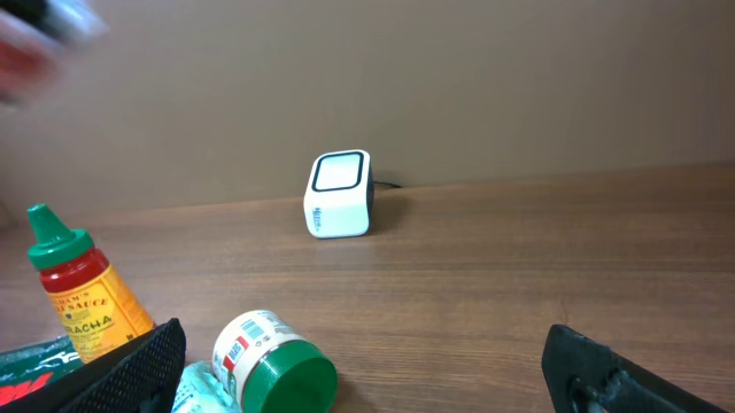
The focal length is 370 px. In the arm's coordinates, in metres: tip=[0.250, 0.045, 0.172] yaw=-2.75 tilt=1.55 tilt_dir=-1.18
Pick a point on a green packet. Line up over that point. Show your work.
Green packet: pixel (35, 365)
Spot straight below the gripper: below the picture
Error right in the picture ≈ -0.355 m
Error up in the picture ≈ 0.186 m
Picture right, in the arm's axes = (cos(yaw), sin(yaw)) = (cos(-2.75), sin(-2.75)) = (-0.924, -0.382)
Picture up, in the arm's axes = (-sin(yaw), cos(yaw)) = (0.382, -0.924)
Move = error right × picture right + error up × picture up = -0.355 × (-0.924, -0.382) + 0.186 × (0.382, -0.924) = (0.399, -0.036) m
Target = tip + move = (0.250, 0.045) + (0.399, -0.036) = (0.649, 0.009) m
Distance to move = √(0.399² + (-0.036)²) = 0.401 m
Lined up before moving (within 0.02 m)? 0.401 ≥ 0.02, so no
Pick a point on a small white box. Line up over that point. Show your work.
Small white box: pixel (338, 199)
Spot straight below the gripper: below the picture
Error right in the picture ≈ -0.059 m
Error up in the picture ≈ 0.385 m
Picture right, in the arm's axes = (cos(yaw), sin(yaw)) = (cos(-2.75), sin(-2.75)) = (-0.924, -0.382)
Picture up, in the arm's axes = (-sin(yaw), cos(yaw)) = (0.382, -0.924)
Move = error right × picture right + error up × picture up = -0.059 × (-0.924, -0.382) + 0.385 × (0.382, -0.924) = (0.202, -0.333) m
Target = tip + move = (0.250, 0.045) + (0.202, -0.333) = (0.452, -0.288) m
Distance to move = √(0.202² + (-0.333)²) = 0.389 m
Lined up before moving (within 0.02 m)? 0.389 ≥ 0.02, so no
